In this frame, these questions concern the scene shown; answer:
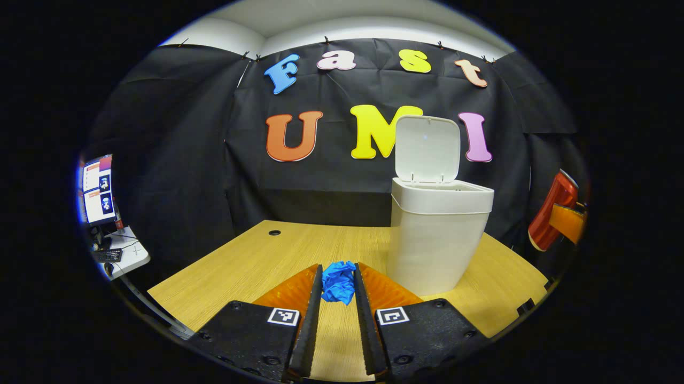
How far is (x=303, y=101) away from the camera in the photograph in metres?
0.70

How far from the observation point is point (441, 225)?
0.792ft

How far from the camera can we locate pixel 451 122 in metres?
0.33

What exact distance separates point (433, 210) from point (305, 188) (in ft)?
2.00

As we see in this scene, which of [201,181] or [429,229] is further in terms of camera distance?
[201,181]

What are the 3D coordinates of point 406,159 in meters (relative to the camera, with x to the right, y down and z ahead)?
(0.162, -0.107, 0.394)

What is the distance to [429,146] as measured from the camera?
14.59 inches

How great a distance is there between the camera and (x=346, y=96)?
26.62 inches

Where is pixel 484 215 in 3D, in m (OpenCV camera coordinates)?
(0.251, 0.037, 0.222)

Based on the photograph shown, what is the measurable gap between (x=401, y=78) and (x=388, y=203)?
0.74m

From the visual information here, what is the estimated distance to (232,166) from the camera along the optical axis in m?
0.77

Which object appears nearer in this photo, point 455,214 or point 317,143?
point 455,214

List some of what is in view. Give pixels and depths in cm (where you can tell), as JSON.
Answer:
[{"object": "side table", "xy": [125, 256]}, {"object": "red pop can", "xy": [546, 209]}, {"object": "white garbage bin", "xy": [435, 240], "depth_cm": 25.3}, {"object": "wooden desktop", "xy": [256, 261], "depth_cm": 46.3}, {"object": "monitor", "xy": [97, 189]}]

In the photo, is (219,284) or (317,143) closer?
(219,284)

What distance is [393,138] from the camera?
688 millimetres

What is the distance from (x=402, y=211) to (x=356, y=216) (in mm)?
502

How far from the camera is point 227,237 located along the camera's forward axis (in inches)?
32.66

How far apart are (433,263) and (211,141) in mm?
1093
